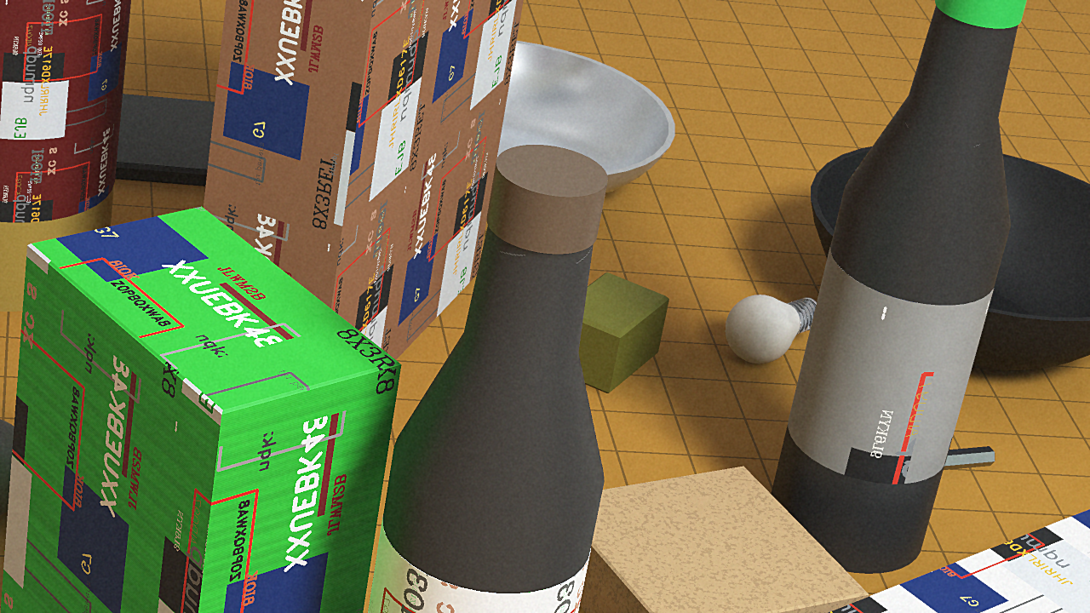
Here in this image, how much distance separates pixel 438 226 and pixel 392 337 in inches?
1.93

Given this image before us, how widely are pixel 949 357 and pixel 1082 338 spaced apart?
0.167 m

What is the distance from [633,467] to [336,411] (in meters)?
0.285

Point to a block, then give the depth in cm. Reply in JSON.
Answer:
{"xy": [619, 330], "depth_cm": 104.5}

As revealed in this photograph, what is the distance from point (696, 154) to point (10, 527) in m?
0.525

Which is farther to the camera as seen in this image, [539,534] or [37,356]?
[37,356]

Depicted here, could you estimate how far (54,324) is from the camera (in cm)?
77.5

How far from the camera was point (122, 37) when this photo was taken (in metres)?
1.018

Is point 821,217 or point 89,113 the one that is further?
point 821,217

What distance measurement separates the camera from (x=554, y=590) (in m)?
0.734

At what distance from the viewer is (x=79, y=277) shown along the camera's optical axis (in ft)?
2.508

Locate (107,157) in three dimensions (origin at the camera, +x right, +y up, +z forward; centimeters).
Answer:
(-17.3, 5.9, 103.8)

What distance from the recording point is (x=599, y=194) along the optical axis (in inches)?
27.16

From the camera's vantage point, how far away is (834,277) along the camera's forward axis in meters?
0.935

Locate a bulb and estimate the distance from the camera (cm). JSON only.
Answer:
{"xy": [766, 326], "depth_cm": 108.0}

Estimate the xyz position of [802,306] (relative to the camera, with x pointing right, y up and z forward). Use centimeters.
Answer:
(10.8, 0.0, 110.6)

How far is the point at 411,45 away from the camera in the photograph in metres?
0.950

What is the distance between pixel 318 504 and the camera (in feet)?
2.486

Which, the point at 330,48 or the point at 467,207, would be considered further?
the point at 467,207
